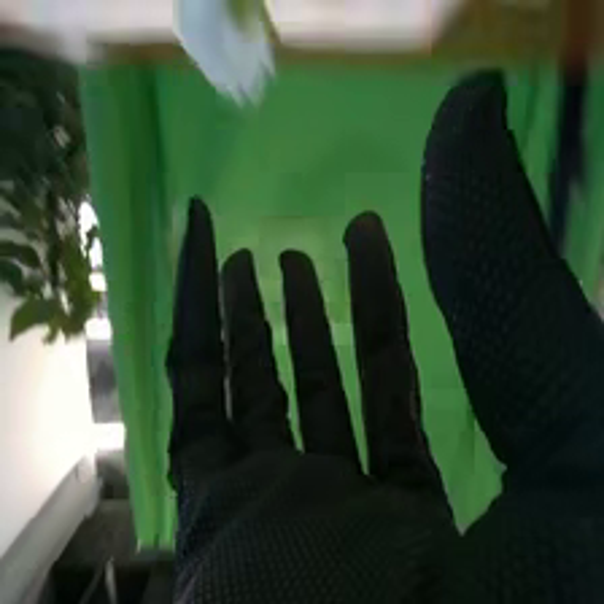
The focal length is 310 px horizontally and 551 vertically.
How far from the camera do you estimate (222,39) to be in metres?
0.13

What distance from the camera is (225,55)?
13.3 centimetres

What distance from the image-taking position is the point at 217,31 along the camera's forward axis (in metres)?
0.13

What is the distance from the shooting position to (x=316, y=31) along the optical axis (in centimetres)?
20.8

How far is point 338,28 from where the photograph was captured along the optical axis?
0.20 m

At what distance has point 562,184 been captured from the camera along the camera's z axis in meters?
0.33
